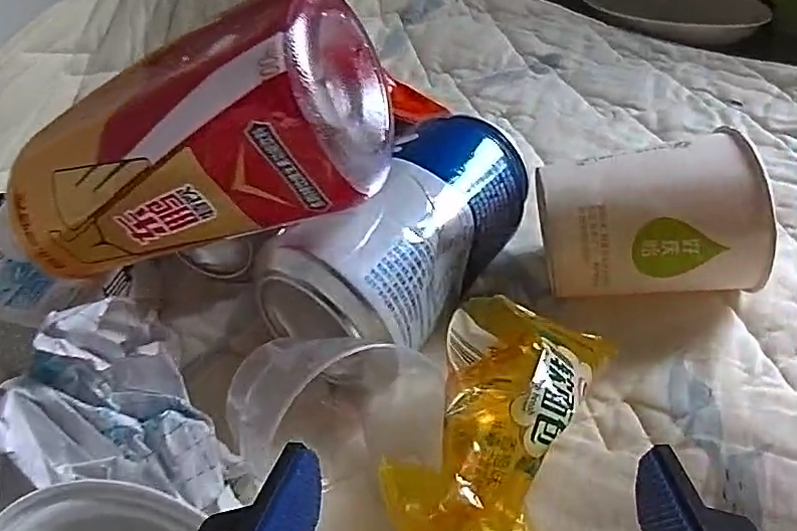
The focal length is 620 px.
**Question:** Seen through the back of a slide of this image, which side holds the yellow snack wrapper, left or right?
[a] left
[b] right
**Answer:** [a]

**Question:** A person stands opposite the camera, facing it. Is 'reach left from the paper cup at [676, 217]' the right advice for getting the yellow snack wrapper?
[a] no
[b] yes
**Answer:** [a]

**Question:** Is a small leftward camera yaw a good way to centre the paper cup?
[a] no
[b] yes
**Answer:** [a]

